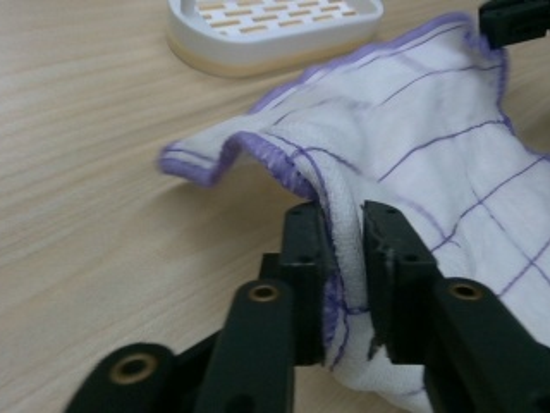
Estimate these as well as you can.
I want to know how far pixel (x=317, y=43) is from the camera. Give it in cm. 24.9
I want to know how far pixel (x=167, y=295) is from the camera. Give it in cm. 14.8
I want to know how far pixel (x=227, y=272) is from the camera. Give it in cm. 15.9
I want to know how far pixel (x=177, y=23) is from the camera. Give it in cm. 21.2
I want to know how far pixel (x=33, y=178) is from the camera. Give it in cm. 16.4
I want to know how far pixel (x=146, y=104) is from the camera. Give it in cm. 20.2
